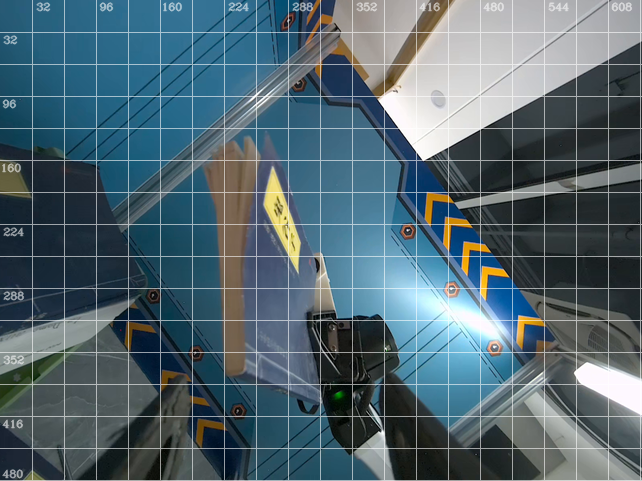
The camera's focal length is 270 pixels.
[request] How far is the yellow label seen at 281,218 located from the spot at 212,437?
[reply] It comes to 82.8 cm.
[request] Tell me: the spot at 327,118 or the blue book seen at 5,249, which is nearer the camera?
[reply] The blue book seen at 5,249 is closer to the camera.
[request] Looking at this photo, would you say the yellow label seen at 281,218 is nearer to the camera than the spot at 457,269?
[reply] yes
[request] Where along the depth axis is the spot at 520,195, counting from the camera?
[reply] About 213.6 cm from the camera.
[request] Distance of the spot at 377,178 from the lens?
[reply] Depth: 77.8 cm.
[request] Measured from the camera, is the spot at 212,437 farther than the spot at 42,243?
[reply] yes
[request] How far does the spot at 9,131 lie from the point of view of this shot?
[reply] Approximately 32.0 cm.
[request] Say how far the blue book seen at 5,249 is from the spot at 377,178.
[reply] Approximately 74.3 cm.
